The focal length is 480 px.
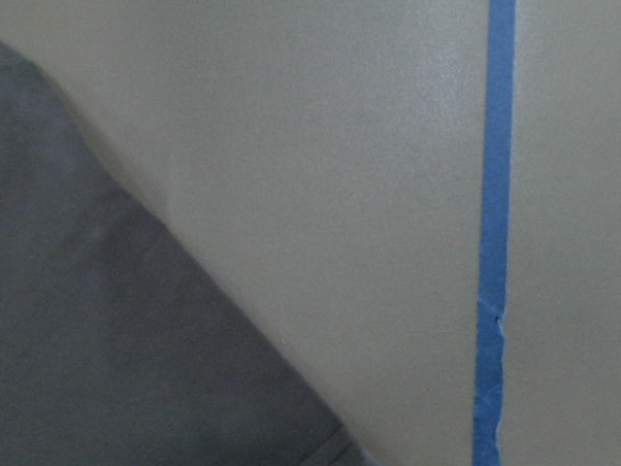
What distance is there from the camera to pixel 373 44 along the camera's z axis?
19.1cm

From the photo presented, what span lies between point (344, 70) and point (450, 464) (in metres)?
0.15

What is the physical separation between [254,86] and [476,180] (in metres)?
0.10

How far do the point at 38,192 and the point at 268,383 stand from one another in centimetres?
11.9

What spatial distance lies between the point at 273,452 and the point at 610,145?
170 millimetres

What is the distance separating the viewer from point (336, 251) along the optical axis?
182 millimetres

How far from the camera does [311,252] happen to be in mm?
183

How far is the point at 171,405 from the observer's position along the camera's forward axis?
179mm

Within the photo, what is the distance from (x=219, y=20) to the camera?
0.20 m

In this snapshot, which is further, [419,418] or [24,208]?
[24,208]

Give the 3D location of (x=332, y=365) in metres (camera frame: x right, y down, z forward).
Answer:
(0.008, 0.049, 0.177)

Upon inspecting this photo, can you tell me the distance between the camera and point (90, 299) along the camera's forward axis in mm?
187

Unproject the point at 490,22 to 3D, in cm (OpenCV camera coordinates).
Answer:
(7.1, -8.4, 18.8)

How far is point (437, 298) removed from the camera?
177mm

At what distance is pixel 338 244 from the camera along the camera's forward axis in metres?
0.18

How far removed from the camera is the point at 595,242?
17.5 centimetres

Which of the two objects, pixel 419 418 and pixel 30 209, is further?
pixel 30 209

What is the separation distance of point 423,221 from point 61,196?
0.14 meters

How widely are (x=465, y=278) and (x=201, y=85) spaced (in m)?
0.13

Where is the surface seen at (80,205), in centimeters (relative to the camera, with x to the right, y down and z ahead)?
(-9.1, -1.1, 19.1)
